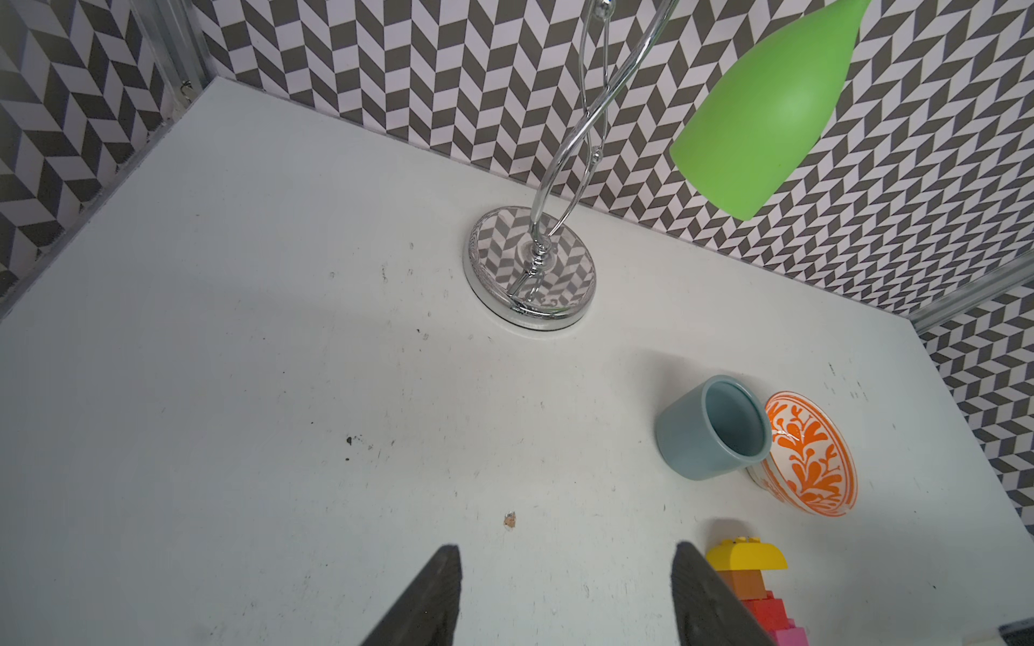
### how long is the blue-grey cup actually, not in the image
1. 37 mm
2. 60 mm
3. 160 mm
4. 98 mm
4.

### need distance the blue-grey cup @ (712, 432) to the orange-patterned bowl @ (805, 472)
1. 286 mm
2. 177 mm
2.

